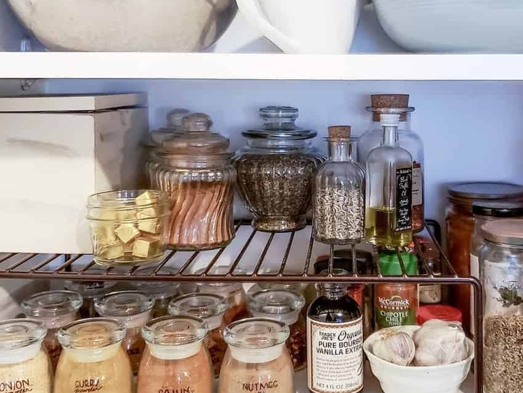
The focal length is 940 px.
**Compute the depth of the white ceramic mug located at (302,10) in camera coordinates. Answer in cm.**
91.3 cm

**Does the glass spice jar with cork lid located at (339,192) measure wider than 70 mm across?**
no

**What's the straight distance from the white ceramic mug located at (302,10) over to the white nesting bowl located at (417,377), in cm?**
37.4 cm

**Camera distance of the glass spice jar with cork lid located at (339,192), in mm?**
997 mm

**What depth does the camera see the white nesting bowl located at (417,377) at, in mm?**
914 mm

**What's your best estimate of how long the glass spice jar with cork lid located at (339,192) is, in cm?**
12.5 cm

